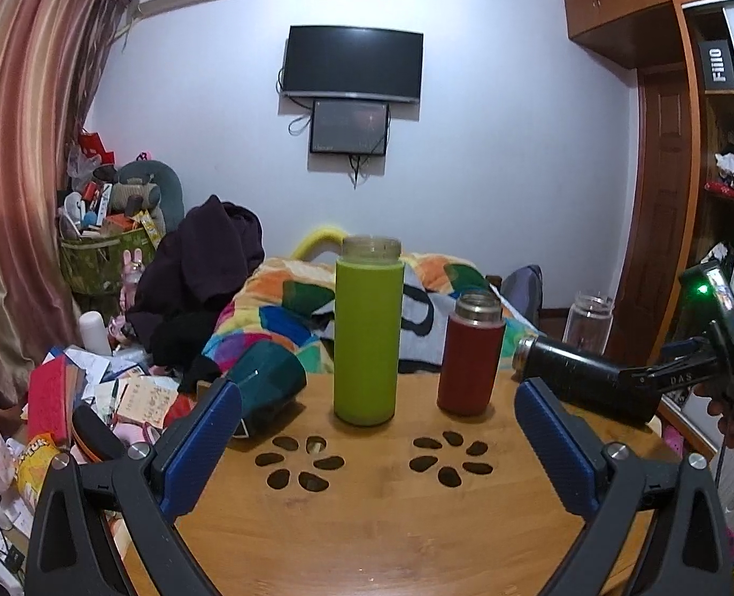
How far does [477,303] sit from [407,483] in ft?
0.589

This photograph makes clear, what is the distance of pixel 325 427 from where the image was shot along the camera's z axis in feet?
1.018

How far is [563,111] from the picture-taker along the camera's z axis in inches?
63.74

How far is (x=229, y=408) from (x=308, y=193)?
1758 mm

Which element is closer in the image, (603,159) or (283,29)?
(283,29)

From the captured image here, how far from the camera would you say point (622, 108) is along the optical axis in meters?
1.607

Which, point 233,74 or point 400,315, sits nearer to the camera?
point 400,315

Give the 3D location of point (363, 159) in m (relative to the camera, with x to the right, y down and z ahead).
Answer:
(-0.022, -0.753, 1.681)

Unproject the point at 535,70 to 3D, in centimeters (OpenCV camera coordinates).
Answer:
(106.3, -144.3, 151.4)

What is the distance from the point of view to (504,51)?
1465 millimetres

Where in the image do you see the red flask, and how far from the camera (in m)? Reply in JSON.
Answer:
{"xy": [469, 356], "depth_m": 0.310}

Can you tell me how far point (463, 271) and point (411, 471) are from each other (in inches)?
33.39

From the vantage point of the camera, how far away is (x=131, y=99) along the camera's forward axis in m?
1.367

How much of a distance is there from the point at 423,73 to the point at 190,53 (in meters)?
1.398

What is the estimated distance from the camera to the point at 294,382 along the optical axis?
309 mm

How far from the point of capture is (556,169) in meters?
1.759

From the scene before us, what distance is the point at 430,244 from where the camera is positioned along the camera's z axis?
188.4cm

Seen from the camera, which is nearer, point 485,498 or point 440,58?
point 485,498
